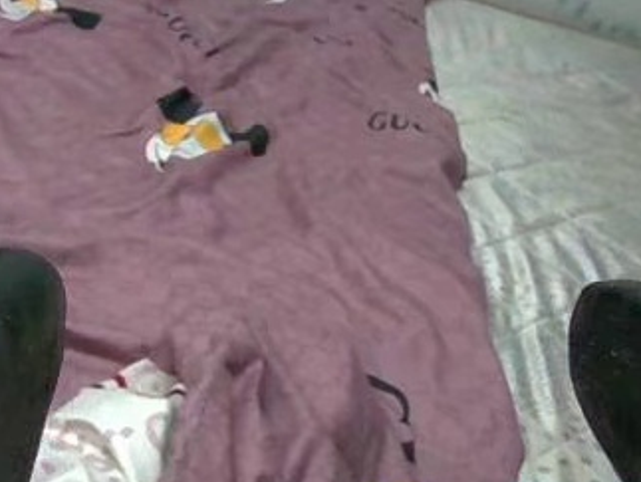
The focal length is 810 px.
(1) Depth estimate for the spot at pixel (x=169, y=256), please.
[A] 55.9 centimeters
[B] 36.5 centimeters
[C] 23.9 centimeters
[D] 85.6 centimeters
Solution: A
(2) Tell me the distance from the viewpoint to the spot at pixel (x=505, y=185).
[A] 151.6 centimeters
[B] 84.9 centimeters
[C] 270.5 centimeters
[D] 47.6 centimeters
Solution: B
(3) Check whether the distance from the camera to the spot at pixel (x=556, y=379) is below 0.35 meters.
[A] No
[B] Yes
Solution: A
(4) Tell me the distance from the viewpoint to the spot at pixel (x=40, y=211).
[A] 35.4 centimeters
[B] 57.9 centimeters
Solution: B
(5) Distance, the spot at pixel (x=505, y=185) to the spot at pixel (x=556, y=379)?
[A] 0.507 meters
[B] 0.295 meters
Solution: B
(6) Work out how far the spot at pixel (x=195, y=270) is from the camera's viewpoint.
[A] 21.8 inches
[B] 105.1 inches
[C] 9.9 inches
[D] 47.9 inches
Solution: A
